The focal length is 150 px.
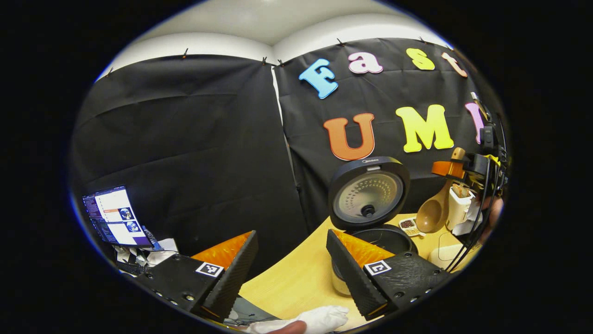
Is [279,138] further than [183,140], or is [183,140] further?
[279,138]

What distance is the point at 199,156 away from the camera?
64.5 centimetres

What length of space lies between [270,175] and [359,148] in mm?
572

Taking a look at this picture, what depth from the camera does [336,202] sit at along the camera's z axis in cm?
34.8

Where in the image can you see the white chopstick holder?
[458,206]

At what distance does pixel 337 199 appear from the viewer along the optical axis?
1.128 ft

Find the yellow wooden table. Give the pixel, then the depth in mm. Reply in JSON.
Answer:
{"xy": [296, 278], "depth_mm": 334}

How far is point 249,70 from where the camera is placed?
802 millimetres

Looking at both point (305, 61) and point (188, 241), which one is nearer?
point (188, 241)

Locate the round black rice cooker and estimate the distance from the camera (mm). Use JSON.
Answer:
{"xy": [370, 204], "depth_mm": 351}

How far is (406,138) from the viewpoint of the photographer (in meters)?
0.601

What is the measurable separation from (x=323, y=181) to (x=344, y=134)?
354 mm

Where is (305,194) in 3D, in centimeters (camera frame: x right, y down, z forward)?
(7.4, 21.2, 103.5)

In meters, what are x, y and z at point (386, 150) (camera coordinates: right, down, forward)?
(0.480, -0.104, 0.671)

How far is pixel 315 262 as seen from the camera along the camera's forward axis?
40.4cm

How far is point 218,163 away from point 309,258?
26.10 inches

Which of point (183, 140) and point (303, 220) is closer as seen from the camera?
point (183, 140)

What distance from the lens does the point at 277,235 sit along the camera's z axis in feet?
3.046

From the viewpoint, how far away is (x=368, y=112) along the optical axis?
2.346ft

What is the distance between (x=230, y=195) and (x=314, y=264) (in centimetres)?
58.4
